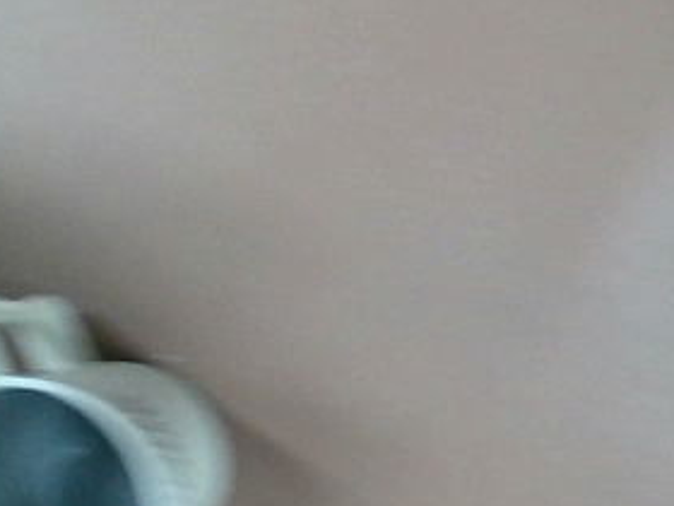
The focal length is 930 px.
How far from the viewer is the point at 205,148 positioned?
0.35 meters

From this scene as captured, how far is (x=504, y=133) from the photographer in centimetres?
34.3

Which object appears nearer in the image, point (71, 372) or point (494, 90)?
point (71, 372)

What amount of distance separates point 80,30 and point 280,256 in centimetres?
11.2

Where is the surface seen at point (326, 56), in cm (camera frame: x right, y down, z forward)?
(-0.4, -7.2, 34.8)

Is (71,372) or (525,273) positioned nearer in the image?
(71,372)

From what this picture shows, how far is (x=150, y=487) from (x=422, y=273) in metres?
0.12

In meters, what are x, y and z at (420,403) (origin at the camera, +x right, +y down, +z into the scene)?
(0.031, 0.056, 0.345)

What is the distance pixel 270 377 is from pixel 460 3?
15.4cm

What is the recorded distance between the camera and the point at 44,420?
33.3 centimetres

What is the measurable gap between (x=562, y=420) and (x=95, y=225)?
0.19 m

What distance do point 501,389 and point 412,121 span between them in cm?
10.4

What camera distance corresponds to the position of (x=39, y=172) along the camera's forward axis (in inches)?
14.01

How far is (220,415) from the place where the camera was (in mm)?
349

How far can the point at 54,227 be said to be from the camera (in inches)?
13.97

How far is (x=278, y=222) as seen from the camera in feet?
1.14

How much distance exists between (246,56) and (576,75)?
12.1 cm

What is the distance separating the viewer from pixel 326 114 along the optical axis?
348 mm

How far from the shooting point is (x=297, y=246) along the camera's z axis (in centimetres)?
34.8

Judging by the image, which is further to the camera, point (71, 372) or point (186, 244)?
point (186, 244)

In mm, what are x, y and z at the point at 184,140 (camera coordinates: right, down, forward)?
(-56, -41, 352)
